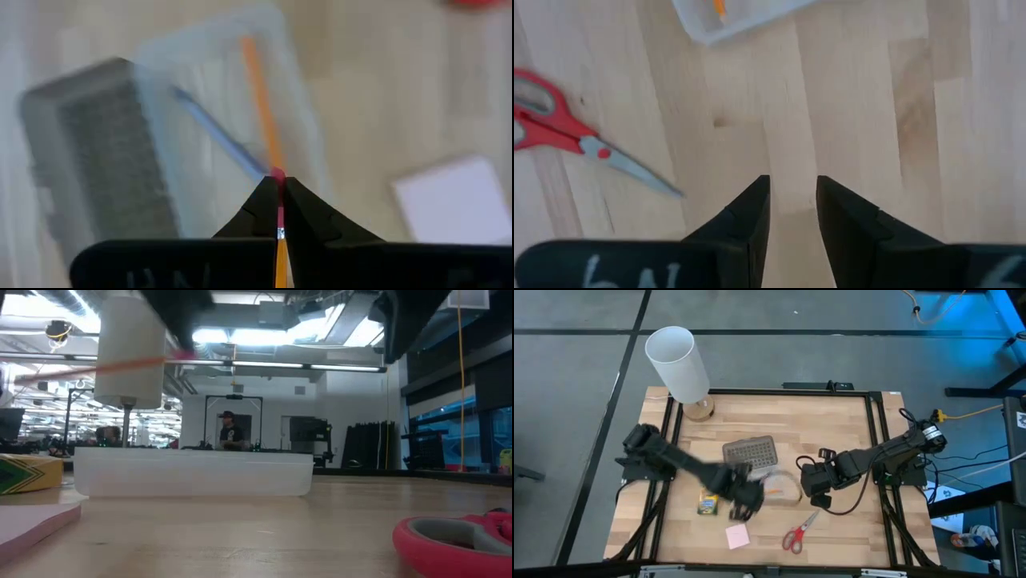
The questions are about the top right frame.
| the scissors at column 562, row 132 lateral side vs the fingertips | left |
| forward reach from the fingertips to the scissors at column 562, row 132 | 0.12 m |
